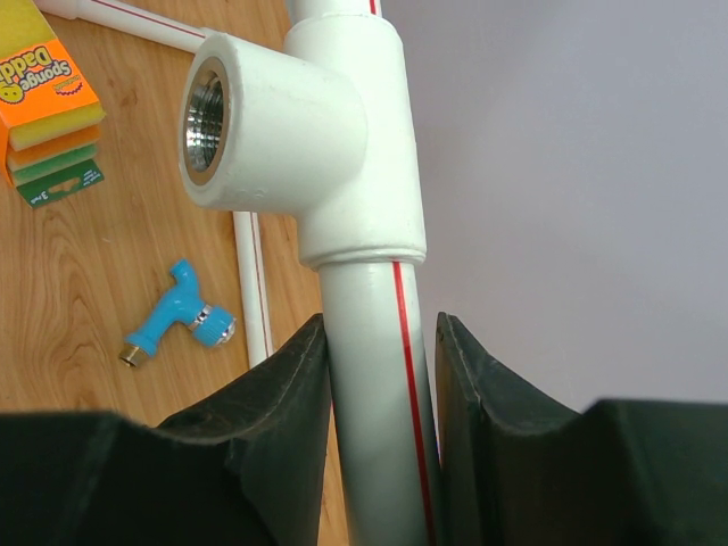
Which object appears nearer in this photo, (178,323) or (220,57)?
(220,57)

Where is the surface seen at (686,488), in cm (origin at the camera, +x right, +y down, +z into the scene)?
(2.1, 1.4, 3.0)

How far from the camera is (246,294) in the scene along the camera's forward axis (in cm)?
52.5

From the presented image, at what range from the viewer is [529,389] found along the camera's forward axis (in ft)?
0.289

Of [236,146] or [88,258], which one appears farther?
[88,258]

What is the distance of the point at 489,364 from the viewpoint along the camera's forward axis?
0.102 m

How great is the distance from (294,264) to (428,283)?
0.171m

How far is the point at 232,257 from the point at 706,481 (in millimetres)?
533

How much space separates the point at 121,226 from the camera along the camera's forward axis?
1.510 feet

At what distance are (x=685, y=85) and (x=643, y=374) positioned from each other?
26.8 centimetres

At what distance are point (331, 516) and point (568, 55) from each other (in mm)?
554

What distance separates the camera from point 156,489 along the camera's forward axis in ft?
0.151

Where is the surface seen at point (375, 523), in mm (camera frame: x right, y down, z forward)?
(3, 57, 110)

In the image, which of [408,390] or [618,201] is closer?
[408,390]

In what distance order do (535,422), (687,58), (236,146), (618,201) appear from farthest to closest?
(618,201)
(687,58)
(236,146)
(535,422)

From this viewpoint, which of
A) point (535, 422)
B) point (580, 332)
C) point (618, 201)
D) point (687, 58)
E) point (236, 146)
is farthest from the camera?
point (580, 332)

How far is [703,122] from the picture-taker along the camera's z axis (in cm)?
39.7

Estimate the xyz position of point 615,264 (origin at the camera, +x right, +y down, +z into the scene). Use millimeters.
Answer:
(246, -8, 464)

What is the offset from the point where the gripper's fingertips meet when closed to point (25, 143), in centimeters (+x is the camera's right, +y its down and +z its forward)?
(-25.0, -11.3, 21.8)

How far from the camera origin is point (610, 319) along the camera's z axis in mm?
477

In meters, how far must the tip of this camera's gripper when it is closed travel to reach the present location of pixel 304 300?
0.450

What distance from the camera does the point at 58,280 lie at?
41.8 cm

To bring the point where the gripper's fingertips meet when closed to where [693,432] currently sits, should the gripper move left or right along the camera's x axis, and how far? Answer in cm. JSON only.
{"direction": "right", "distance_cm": 2.3}

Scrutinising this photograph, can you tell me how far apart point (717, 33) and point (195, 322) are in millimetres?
515

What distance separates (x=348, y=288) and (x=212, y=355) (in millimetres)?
421

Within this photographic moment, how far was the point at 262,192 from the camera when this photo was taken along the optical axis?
0.343 feet

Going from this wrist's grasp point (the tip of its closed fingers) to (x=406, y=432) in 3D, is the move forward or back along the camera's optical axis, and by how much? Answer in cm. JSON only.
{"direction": "back", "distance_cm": 3.9}
